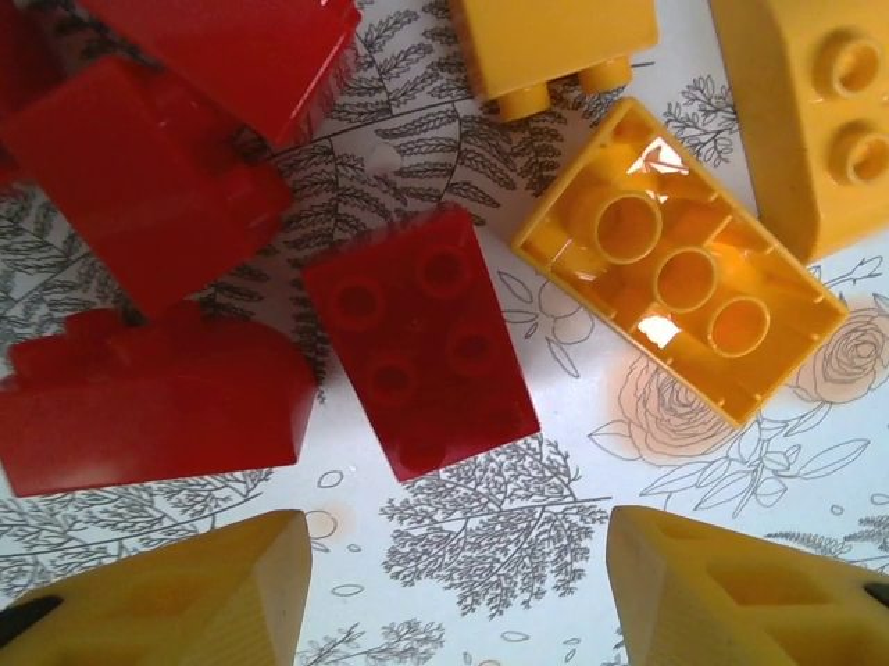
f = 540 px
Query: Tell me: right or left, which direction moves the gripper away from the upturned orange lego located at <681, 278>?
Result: left
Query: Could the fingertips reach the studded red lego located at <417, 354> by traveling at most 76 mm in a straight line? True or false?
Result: true
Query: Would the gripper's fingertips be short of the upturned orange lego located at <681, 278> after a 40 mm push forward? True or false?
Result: false
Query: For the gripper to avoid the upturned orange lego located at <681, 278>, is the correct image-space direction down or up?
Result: down
